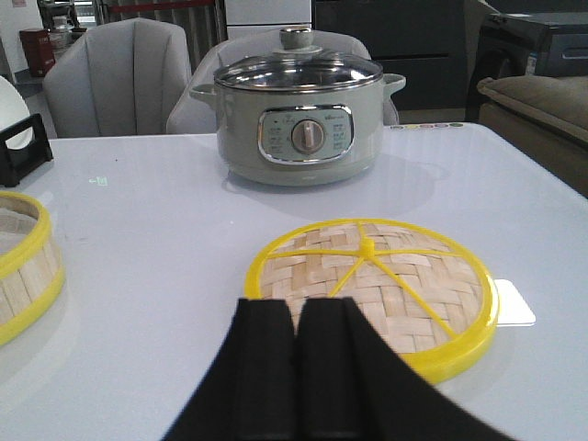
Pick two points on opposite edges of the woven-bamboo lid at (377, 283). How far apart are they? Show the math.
True size ≈ 21.4 cm
Edges: (274, 241), (492, 331)
Size in the image = √((492 − 274)² + (331 − 241)²) = 236 px
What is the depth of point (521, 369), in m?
0.330
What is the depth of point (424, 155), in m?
0.731
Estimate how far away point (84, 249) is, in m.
0.504
